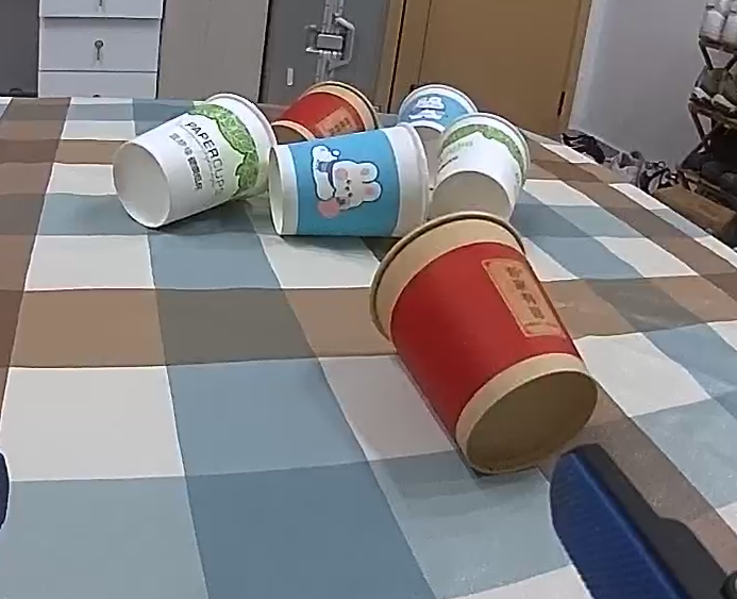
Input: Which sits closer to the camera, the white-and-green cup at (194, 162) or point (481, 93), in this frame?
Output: white-and-green cup at (194, 162)
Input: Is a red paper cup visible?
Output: yes
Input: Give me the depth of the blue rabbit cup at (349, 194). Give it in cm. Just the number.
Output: 44.8
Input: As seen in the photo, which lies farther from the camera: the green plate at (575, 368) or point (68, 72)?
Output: not visible
